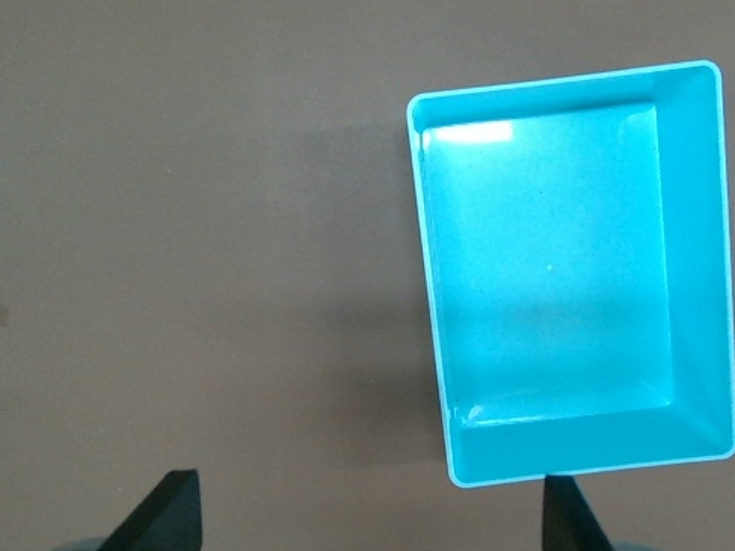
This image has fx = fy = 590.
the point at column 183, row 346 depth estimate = 0.587 m
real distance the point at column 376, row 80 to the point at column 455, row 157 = 0.101 m
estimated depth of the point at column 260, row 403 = 0.587 m
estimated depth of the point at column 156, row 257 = 0.578 m
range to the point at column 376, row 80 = 0.540 m
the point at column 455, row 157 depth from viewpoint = 0.543 m
